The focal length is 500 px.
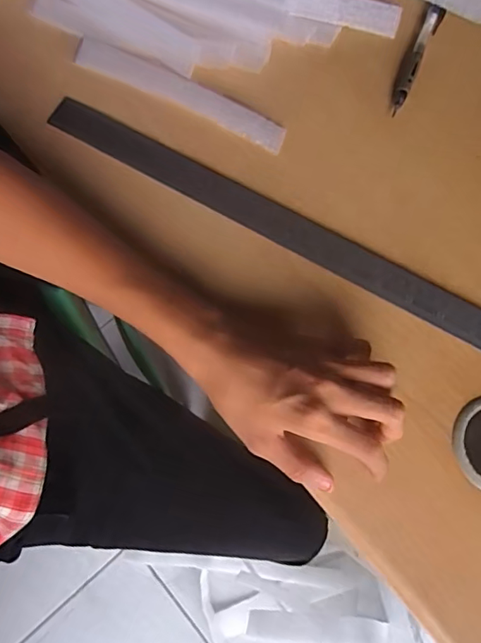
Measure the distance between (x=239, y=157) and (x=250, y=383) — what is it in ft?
0.639

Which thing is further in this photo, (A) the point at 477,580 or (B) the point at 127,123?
(B) the point at 127,123

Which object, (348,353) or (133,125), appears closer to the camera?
(348,353)

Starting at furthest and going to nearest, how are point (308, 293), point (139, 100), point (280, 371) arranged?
point (139, 100)
point (308, 293)
point (280, 371)

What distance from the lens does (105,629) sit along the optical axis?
38.32 inches

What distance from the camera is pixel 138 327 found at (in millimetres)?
329

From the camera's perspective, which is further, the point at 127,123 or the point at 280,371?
the point at 127,123

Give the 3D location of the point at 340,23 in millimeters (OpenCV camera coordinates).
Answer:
(87, -261, 431)

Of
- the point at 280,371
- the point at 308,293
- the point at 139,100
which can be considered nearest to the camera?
the point at 280,371

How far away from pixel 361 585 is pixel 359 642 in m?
0.264

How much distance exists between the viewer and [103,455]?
0.524 metres

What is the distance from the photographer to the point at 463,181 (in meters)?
0.421

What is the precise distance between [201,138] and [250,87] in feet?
0.199

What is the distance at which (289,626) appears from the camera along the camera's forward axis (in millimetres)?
695

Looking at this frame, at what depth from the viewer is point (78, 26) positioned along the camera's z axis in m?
0.429

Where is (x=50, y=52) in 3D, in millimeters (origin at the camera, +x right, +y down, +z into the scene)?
(-170, -240, 429)

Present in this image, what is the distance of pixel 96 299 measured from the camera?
0.336m

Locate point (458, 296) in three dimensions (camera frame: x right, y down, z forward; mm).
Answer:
(163, -20, 380)

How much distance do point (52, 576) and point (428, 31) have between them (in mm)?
1066

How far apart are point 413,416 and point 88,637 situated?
92.1 cm

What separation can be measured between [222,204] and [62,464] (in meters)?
0.321

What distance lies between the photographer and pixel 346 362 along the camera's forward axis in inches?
12.86

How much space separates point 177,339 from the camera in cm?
32.4
